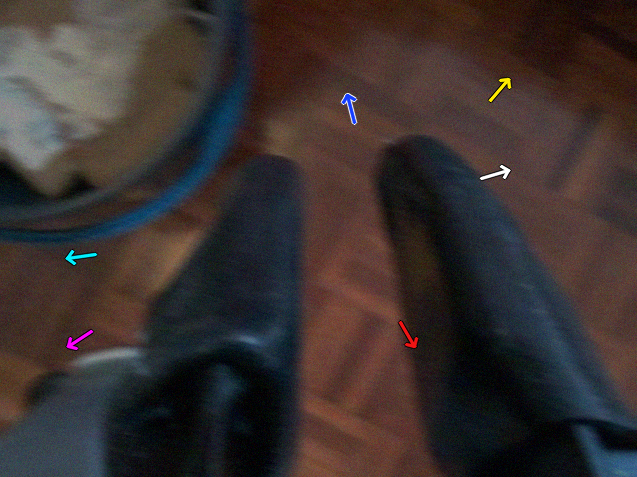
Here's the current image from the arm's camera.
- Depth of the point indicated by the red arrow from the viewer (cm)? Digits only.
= 7.6
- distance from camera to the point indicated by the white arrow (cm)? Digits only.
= 67.9
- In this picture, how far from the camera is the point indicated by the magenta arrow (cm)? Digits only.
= 63.2
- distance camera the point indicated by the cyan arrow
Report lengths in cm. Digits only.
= 63.1
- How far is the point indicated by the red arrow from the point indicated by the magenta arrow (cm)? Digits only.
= 64.7
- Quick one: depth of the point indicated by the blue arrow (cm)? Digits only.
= 65.8
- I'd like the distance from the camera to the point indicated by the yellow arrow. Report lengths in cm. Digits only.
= 67.3
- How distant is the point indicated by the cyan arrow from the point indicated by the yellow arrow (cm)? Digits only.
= 59.4
